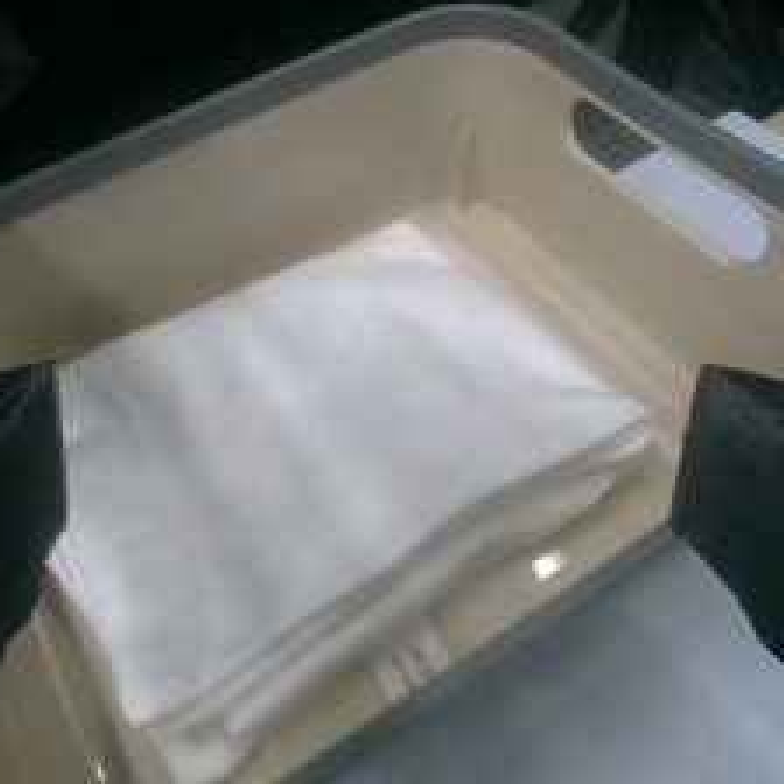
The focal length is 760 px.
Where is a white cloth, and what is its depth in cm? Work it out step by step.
Pixel: (341, 432)
Edges: (84, 614), (508, 305)
Span in the image = sqrt((508 - 84)**2 + (614 - 305)**2) = 525 px
Physical span ~ 16.8 cm
Distance from the camera = focal length * physical span / span in the image = 760 * 16.8 / 525 = 24.3 cm
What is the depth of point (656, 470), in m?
0.25
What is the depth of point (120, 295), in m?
0.29
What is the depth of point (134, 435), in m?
0.25
